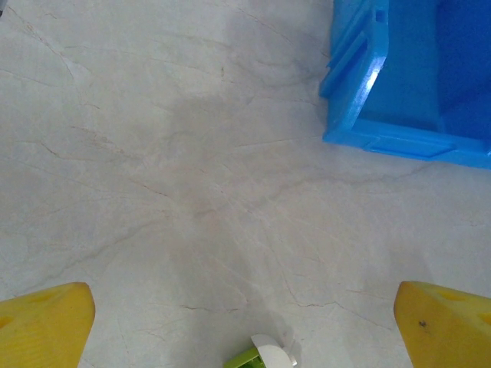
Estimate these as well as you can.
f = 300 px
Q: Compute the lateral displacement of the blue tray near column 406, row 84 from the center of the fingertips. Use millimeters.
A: 186 to the right
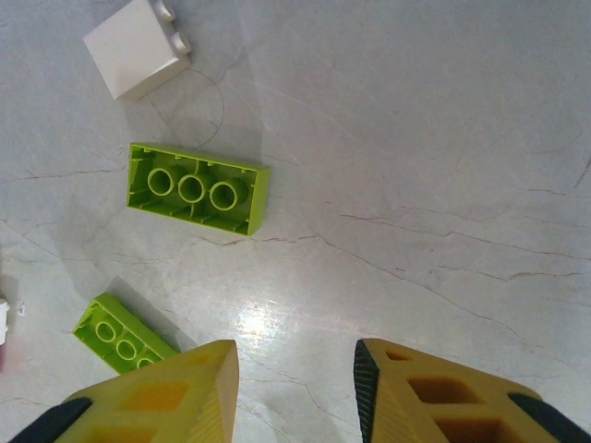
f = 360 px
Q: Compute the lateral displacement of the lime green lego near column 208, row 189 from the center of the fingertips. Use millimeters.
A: 41 to the left
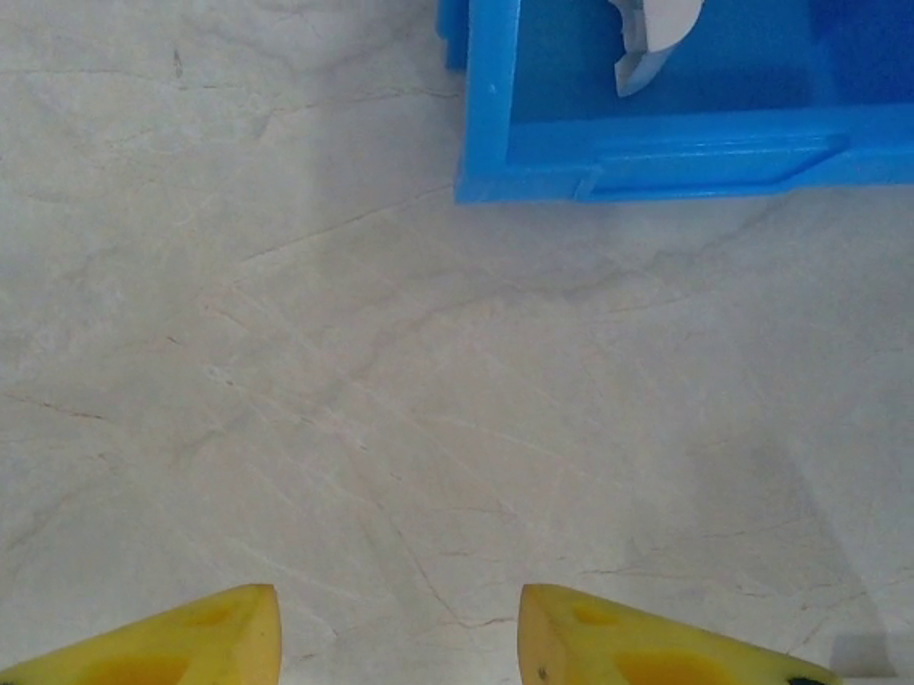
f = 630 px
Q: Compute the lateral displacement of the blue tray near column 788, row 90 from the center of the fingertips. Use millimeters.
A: 148 to the right
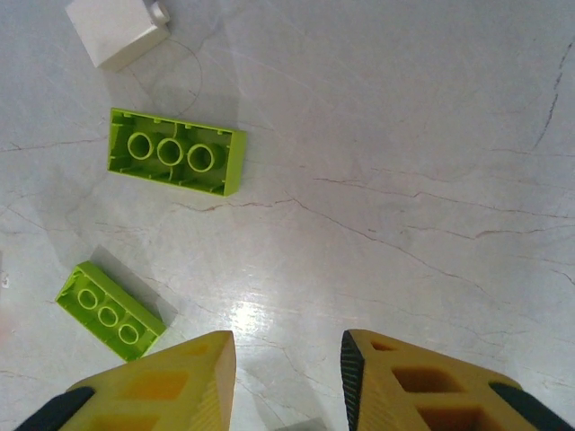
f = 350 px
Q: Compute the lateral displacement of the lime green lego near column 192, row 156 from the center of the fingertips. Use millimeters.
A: 45 to the left
